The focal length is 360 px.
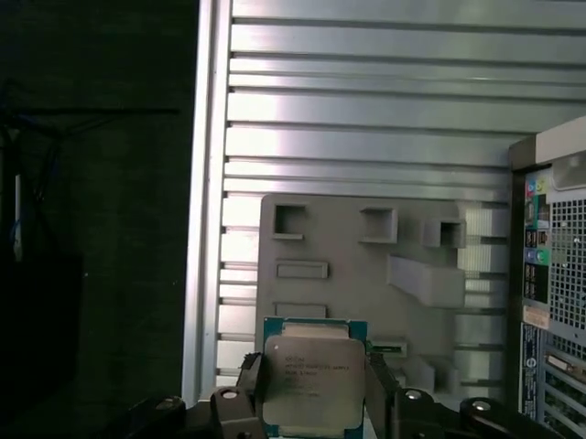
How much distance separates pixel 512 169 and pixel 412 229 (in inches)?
4.79

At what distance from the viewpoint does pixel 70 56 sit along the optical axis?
1.241 metres

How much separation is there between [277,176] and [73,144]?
1124 mm

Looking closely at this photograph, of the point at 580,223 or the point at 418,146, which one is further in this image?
the point at 418,146

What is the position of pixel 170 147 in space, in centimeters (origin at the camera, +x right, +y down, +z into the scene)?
(-40.8, -25.9, 122.1)

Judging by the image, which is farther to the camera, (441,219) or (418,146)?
(418,146)

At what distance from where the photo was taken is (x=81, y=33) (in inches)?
48.91

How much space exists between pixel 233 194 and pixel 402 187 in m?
0.188

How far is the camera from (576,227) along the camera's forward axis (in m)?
0.312

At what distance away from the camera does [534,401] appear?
380 mm

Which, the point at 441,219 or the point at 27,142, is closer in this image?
the point at 441,219

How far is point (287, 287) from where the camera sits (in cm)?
39.4

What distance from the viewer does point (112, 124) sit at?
122.6 cm

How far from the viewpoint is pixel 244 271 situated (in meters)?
0.405

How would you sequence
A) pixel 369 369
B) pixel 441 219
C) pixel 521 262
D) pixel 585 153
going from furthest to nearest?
pixel 521 262 > pixel 441 219 > pixel 585 153 > pixel 369 369

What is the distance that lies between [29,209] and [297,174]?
1170 millimetres

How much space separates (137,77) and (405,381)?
1255 mm

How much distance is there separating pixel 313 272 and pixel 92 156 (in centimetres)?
113.6

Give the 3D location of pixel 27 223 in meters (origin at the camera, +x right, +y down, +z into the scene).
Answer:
(-0.895, -0.003, 1.216)

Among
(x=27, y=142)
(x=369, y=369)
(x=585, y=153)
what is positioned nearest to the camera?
(x=369, y=369)

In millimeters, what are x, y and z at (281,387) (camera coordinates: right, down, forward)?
(-4, 69, 154)

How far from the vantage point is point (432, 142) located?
40.2cm

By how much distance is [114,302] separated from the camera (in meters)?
1.224
